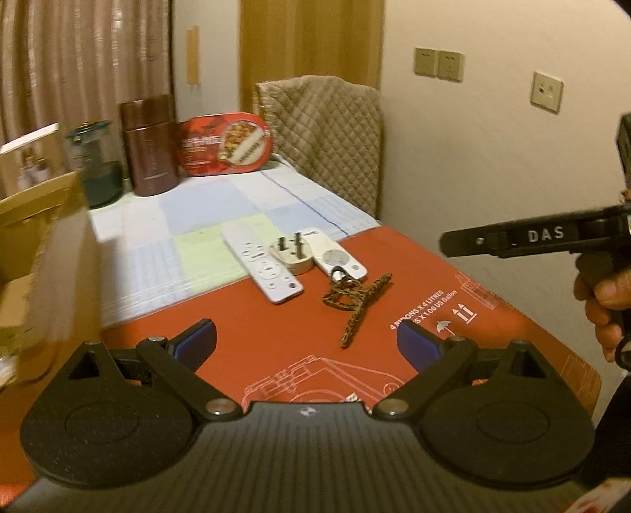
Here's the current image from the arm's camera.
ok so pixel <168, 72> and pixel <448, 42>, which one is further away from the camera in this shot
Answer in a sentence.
Pixel <168, 72> lies farther out.
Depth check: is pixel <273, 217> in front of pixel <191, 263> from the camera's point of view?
no
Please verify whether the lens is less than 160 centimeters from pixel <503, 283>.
yes
